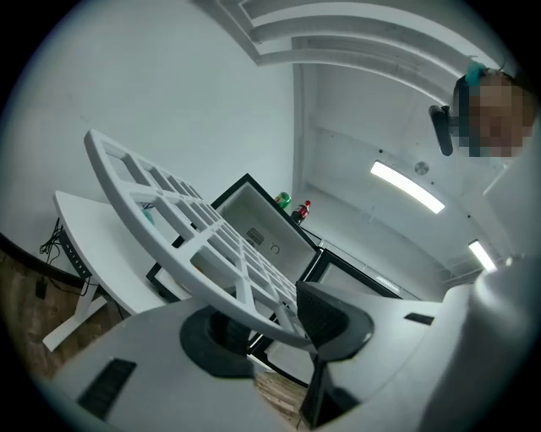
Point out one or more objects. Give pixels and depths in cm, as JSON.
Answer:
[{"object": "shelf", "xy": [187, 237], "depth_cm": 7.3}]

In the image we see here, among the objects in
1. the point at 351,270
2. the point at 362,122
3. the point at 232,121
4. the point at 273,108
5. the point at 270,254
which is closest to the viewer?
the point at 351,270

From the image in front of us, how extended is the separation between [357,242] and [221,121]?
3021 mm

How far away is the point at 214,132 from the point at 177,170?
348 millimetres

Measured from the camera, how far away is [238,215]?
58.9 cm

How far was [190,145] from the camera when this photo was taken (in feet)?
2.12

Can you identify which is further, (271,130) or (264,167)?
(264,167)

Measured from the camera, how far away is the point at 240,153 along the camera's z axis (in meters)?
1.02

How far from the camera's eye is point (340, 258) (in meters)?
0.42

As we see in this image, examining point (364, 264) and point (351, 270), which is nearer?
point (351, 270)

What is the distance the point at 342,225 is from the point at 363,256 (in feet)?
2.66

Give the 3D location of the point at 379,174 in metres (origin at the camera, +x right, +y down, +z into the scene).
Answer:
(1.404, -0.564, 1.339)

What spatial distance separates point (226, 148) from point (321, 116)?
1.77 metres

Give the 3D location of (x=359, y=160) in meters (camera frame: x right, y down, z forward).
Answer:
(1.516, -0.988, 1.874)

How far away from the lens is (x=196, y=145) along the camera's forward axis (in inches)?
26.62

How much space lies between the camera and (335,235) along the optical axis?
2605 mm

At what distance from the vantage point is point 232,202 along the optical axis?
430mm

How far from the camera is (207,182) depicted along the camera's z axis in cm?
90.7
